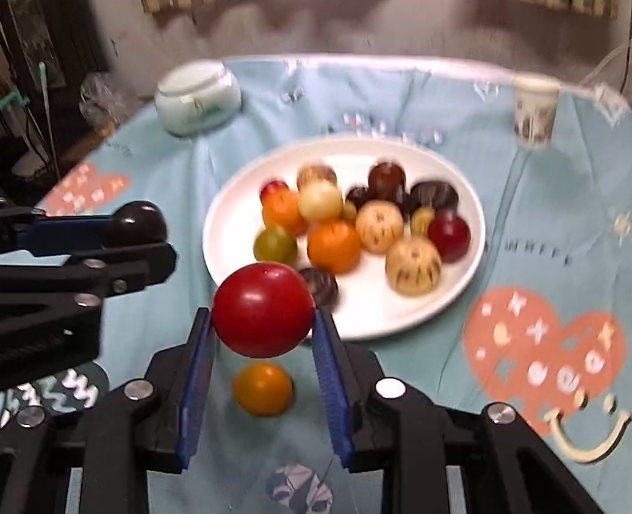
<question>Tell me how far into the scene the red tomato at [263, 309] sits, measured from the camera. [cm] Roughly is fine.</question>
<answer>11 centimetres</answer>
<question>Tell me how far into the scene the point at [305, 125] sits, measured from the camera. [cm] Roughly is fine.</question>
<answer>50 centimetres</answer>
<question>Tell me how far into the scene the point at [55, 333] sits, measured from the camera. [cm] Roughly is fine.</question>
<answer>7 centimetres</answer>
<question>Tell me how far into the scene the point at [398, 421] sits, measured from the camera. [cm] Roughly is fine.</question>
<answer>7 centimetres</answer>
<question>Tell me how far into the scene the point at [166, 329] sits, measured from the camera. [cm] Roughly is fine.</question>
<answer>31 centimetres</answer>
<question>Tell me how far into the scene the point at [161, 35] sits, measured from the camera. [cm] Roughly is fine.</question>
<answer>121 centimetres</answer>
